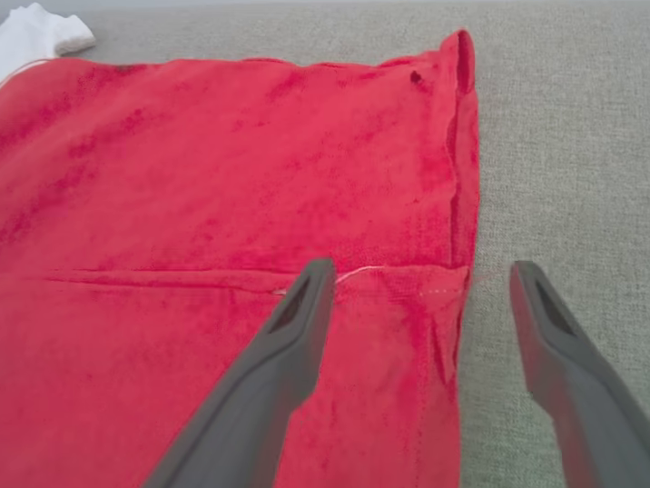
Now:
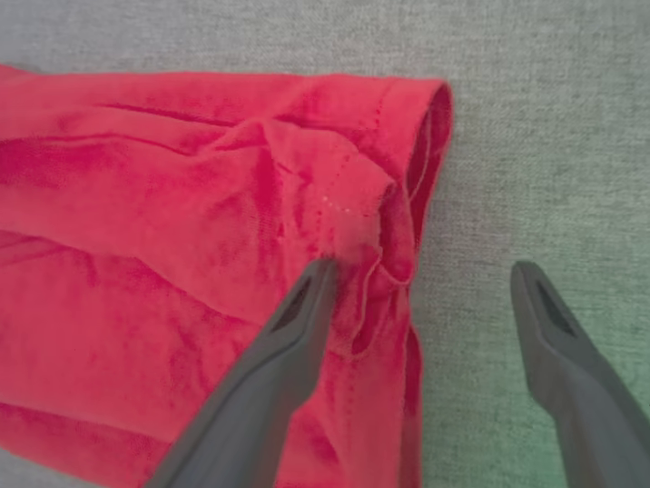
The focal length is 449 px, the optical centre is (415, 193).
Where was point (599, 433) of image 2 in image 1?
on the gripper
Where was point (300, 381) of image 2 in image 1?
on the gripper
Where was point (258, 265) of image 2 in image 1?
out of view
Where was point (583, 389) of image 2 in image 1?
on the gripper
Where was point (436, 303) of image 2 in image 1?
out of view
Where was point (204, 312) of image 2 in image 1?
out of view
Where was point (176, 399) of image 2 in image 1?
out of view
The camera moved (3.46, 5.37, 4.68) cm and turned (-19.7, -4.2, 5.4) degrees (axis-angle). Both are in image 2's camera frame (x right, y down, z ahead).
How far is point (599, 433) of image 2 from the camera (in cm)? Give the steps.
In image 1: it moves with the camera, so can't triangulate
Depth ≈ 6.2 cm
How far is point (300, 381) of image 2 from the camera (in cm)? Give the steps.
In image 1: it moves with the camera, so can't triangulate
Depth ≈ 7.9 cm
